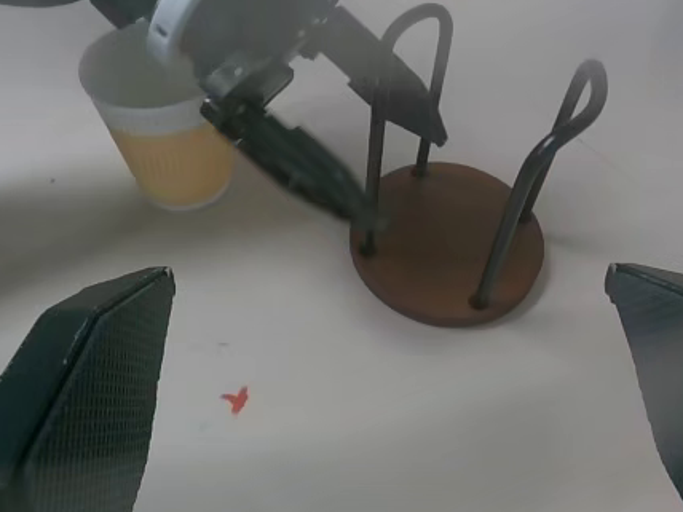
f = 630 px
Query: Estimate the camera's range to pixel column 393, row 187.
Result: 14 in
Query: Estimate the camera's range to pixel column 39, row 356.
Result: 3 in
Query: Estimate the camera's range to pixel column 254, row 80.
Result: 9 in
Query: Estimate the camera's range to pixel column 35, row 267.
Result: 13 in
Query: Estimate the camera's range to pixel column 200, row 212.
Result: 13 in
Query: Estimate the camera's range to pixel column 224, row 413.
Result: 11 in
